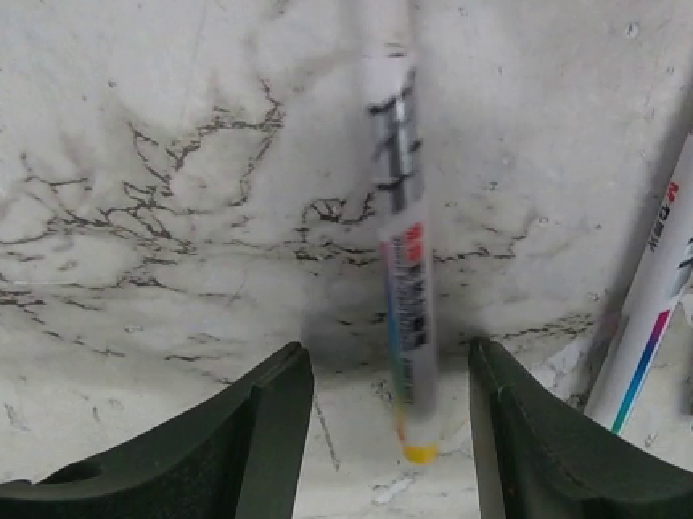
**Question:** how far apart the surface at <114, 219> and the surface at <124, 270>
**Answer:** 1.3 centimetres

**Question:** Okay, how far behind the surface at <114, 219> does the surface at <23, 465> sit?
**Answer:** 4.6 centimetres

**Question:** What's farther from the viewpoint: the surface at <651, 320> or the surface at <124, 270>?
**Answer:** the surface at <124, 270>

